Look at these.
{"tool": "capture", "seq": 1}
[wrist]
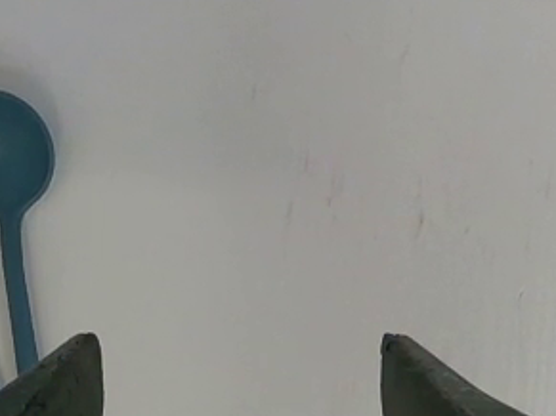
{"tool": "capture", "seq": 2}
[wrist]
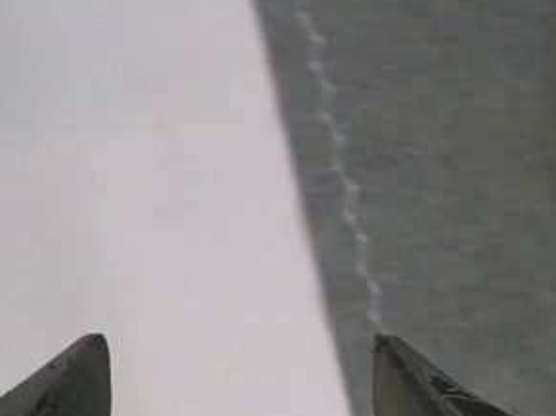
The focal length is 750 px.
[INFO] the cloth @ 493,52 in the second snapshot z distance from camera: 35.4 centimeters
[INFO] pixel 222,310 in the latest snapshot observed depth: 32.1 centimeters
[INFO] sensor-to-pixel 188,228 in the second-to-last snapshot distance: 28.0 centimeters
